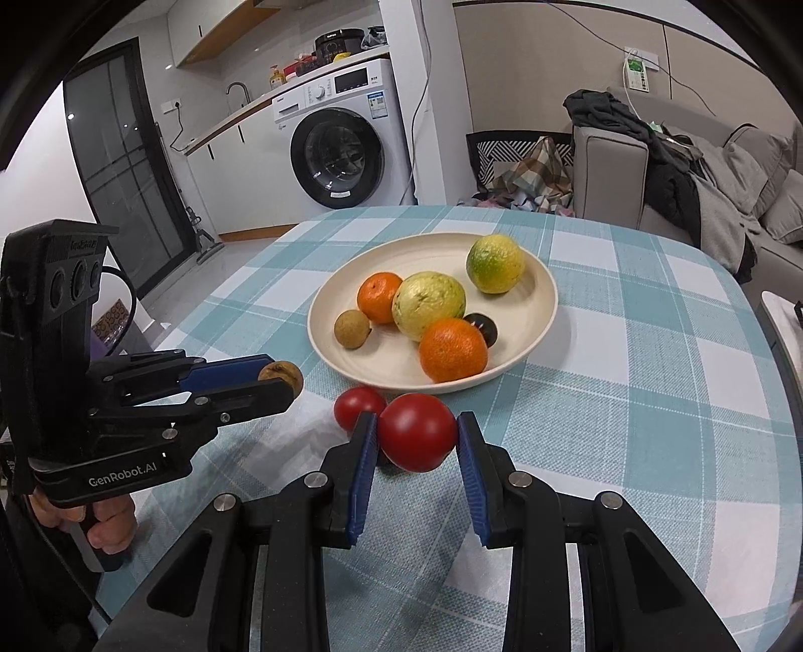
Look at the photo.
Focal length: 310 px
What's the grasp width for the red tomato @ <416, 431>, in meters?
0.029 m
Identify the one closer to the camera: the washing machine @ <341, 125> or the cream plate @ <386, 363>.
the cream plate
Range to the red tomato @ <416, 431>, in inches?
4.2 in
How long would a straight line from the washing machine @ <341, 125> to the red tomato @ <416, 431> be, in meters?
1.275 m
